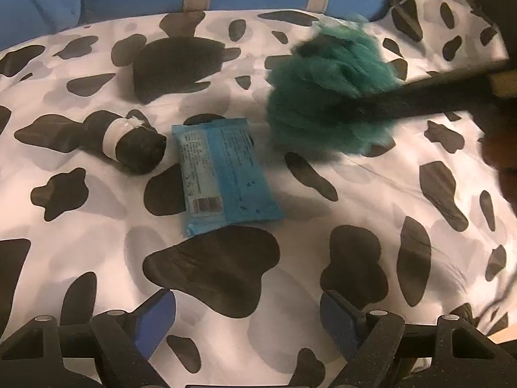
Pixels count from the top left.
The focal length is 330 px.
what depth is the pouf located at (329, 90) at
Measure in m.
About 0.23m.
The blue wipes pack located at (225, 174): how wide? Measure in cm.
Just about 7cm.
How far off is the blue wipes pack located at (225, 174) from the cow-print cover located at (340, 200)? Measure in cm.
That's roughly 11cm.
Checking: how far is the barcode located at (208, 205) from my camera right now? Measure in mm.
Depth: 272mm.
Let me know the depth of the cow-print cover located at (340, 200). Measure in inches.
The depth is 12in.
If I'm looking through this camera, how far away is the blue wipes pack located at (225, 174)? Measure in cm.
The camera is 29cm from the blue wipes pack located at (225, 174).
